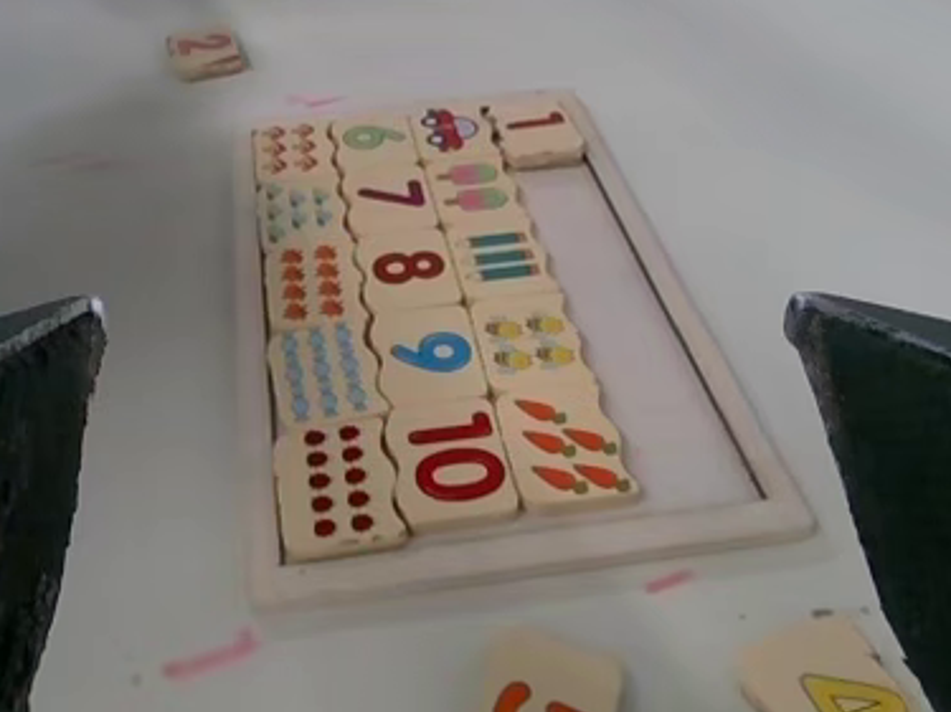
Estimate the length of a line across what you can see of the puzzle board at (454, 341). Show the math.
Physical size ≈ 12.8 cm
Edge pixels: (239, 369), (694, 310)
Size in the image = √((694 − 239)² + (369 − 310)²) = 459 px
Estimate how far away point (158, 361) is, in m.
0.279
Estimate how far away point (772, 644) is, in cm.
19.9
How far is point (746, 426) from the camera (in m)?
0.244
